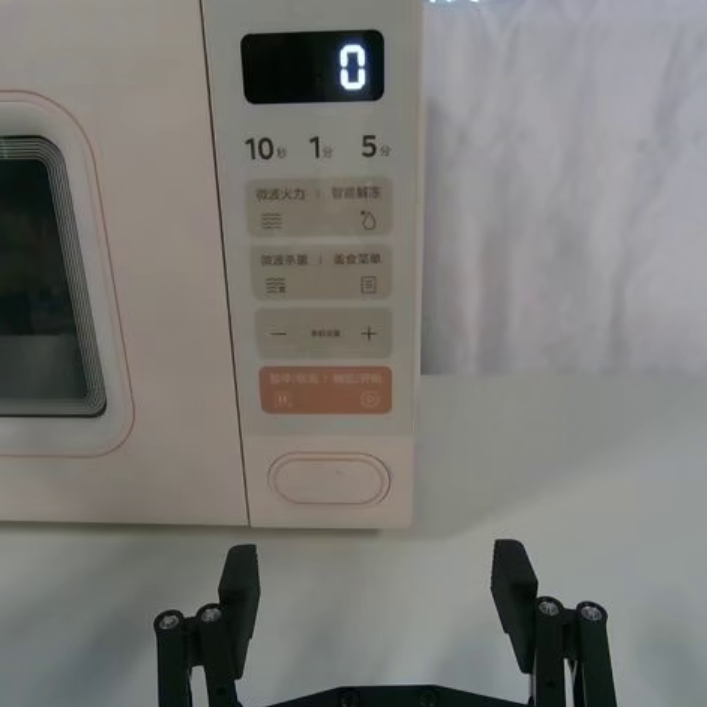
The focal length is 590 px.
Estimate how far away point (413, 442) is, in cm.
27.1
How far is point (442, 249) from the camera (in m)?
0.548
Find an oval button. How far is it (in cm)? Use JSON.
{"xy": [327, 478], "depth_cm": 28.0}
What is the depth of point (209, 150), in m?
0.231
